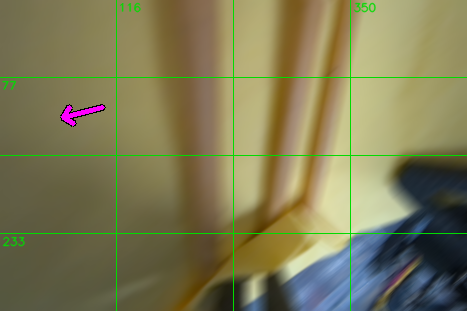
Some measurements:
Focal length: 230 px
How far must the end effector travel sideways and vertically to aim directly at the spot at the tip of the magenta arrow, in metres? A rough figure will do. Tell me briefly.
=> Move 0.03 m to the left and 0.07 m up.
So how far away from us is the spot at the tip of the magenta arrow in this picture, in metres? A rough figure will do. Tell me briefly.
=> Close to 0.04 m.
